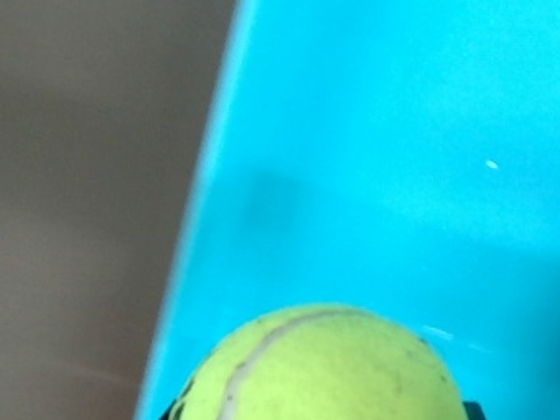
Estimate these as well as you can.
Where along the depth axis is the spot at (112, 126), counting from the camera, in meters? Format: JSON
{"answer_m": 0.328}
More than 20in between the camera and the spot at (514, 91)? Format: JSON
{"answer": false}
